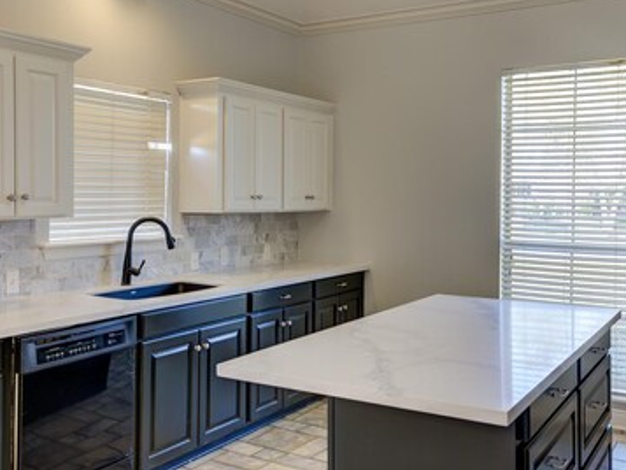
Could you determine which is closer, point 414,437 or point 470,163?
point 414,437

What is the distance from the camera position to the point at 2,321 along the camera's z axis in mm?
2863

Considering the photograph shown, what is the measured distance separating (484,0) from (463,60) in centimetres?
42

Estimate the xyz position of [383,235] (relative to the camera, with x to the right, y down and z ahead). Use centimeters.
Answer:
(53, 0, 522)

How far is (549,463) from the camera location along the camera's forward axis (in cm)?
216

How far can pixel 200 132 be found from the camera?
4.33 m

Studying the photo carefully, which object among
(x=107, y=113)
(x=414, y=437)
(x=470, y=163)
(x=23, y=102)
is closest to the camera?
(x=414, y=437)

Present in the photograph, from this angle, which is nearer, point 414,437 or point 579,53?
point 414,437

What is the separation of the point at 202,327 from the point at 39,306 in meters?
0.87

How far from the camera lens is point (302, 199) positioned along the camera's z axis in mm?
5084

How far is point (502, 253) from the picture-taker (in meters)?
4.73

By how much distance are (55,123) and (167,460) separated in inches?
69.5

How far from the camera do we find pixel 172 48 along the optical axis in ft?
14.3

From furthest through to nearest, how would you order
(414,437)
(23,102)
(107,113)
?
1. (107,113)
2. (23,102)
3. (414,437)

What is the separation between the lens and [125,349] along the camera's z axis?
3.28 metres

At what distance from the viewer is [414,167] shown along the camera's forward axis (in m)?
5.04

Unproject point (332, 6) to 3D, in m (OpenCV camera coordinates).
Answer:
(0.15, -1.73, 5.13)

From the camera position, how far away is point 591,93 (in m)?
4.34

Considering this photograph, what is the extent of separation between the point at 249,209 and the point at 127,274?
38.0 inches

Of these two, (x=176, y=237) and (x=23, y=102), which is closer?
(x=23, y=102)

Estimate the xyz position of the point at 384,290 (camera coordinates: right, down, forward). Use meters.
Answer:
(0.55, 0.42, 5.26)

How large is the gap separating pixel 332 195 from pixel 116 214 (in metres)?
1.92

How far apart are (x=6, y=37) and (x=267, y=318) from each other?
2.15 metres
